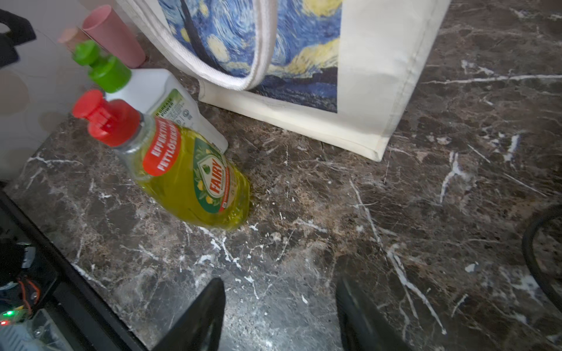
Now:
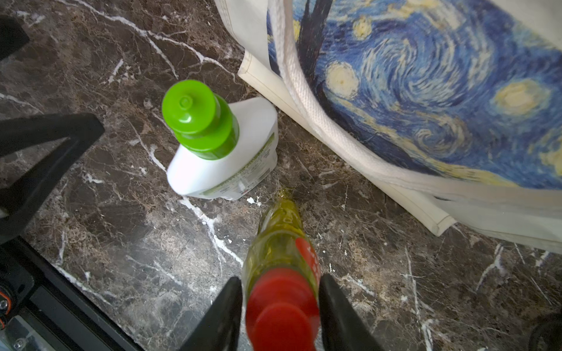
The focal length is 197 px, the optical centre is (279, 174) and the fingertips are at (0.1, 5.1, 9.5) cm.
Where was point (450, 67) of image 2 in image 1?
out of view
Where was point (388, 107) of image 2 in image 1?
[242, 46]
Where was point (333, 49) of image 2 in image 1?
[203, 31]
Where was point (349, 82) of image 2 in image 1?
[220, 46]
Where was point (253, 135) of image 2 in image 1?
[147, 82]
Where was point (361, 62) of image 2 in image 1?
[215, 28]
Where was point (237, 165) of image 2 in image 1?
[142, 104]
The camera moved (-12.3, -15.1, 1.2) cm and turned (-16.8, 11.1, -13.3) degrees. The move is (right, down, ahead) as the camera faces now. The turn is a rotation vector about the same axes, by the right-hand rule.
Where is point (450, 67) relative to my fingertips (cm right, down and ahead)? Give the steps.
Match in image 1: out of view, so can't triangulate
Depth by eye ≈ 11.2 cm
Right of the camera ≈ 9.8 cm
Down from the camera ≈ -5.7 cm
Offset = (right, down, depth) - fingertips = (9.8, -5.7, 11.2) - (0.1, 5.1, 9.5) = (9.7, -10.8, 1.7) cm
If I closed now, would that point be between the fingertips? no
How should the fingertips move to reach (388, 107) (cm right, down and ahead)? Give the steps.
Match in image 1: (242, 46)
Lens distortion: small
Corrected for the turn = (242, 46) rotated by (16.8, -11.1, 13.3) degrees = (233, -83)
Disparity in y = -83 - 107 = -190 px
Pixels from centre = -83 - 174 = -257 px
Depth = (focal length * move down - pixels from centre * move ahead) / disparity = (197 * (-15.1) - (-257) * 1.2) / (-190) = (-2974.7 - (-308.4)) / (-190) = -2666.3 / (-190) = 14.0 cm
Right of the camera ≈ 7.7 cm
Down from the camera ≈ -4.5 cm
Offset = (right, down, depth) - fingertips = (7.7, -4.5, 14.0) - (0.1, 5.1, 9.5) = (7.6, -9.6, 4.5) cm
If I closed now, would that point be between the fingertips? no
